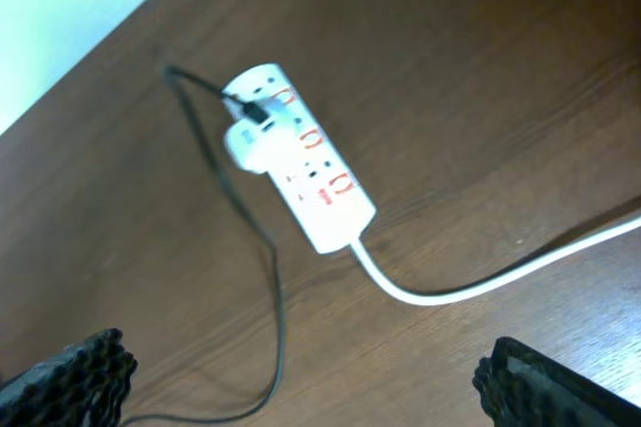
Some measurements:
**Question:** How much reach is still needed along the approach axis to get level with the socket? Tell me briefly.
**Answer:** 0.274 meters.

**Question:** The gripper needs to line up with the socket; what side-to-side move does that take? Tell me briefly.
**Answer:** Estimate: 0.010 meters right.

